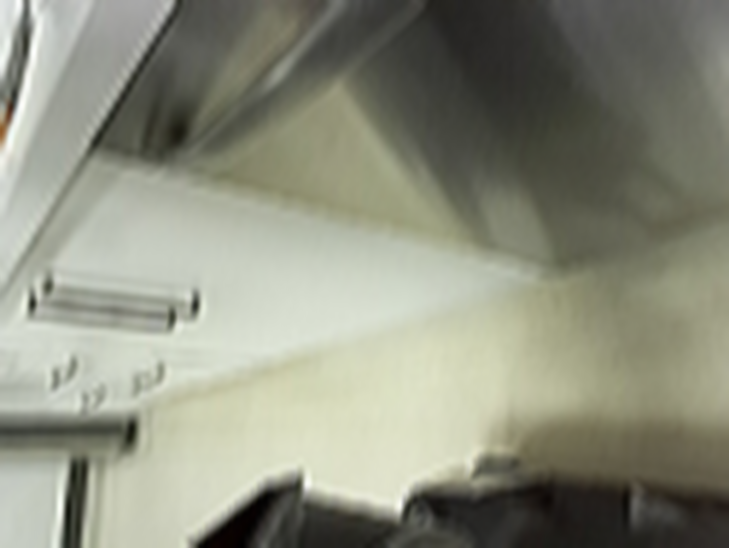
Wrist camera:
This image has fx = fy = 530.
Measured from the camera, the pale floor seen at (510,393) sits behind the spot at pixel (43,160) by 0.605 meters.
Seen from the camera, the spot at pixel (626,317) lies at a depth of 0.866 meters.
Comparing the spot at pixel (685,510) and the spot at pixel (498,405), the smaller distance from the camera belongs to the spot at pixel (685,510).
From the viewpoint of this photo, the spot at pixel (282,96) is 0.286 meters away.
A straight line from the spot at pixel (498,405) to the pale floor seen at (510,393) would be 0.037 meters long.
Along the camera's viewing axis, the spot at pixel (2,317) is 0.966 meters out.
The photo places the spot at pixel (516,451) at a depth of 0.986 meters.
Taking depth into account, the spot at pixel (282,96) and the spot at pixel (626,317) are 0.774 meters apart.
